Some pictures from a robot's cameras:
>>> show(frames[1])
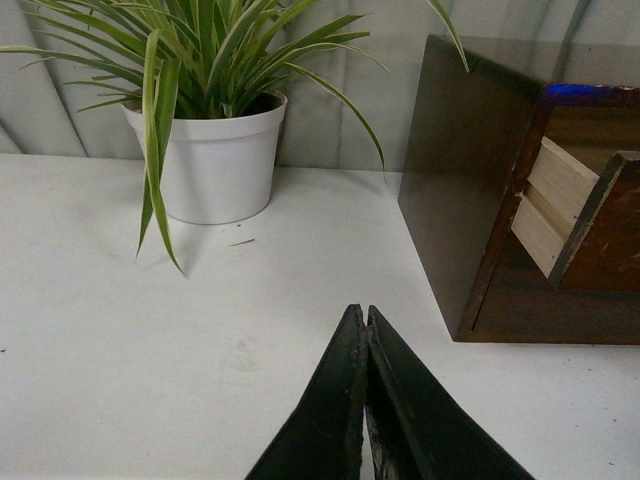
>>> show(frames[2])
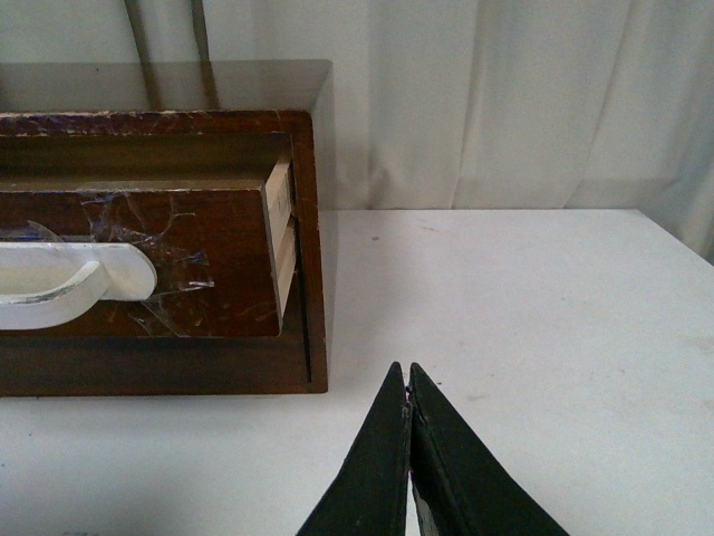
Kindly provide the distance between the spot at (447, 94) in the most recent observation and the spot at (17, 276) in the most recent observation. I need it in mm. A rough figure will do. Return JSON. {"estimate_mm": 489}
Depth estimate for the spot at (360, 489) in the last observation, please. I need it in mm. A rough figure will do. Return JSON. {"estimate_mm": 64}
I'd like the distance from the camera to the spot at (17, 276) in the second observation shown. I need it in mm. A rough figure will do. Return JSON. {"estimate_mm": 199}
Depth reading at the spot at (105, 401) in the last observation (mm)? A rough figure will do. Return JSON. {"estimate_mm": 344}
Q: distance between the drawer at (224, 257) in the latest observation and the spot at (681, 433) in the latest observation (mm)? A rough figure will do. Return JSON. {"estimate_mm": 341}
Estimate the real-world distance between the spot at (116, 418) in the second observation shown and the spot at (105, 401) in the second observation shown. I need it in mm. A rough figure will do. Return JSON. {"estimate_mm": 23}
